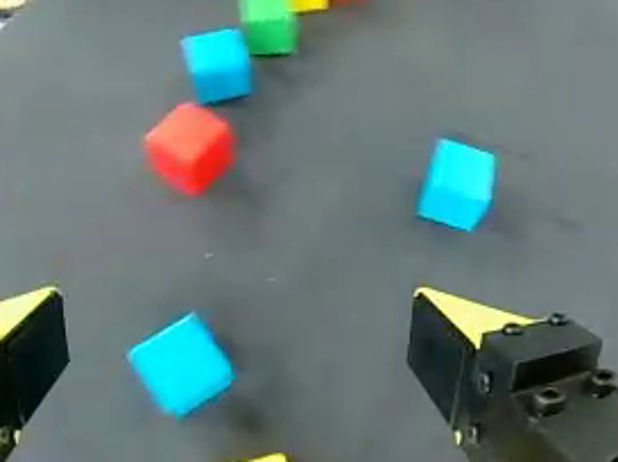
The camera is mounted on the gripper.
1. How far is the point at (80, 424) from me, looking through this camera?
approximately 188mm
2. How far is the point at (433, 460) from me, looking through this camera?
approximately 192mm
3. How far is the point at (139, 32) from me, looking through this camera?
approximately 298mm
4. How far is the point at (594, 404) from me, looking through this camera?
approximately 62mm
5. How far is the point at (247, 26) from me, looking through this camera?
approximately 270mm
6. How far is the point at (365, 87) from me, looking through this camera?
approximately 284mm
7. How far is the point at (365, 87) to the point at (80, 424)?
approximately 244mm
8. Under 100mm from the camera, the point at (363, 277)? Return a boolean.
false
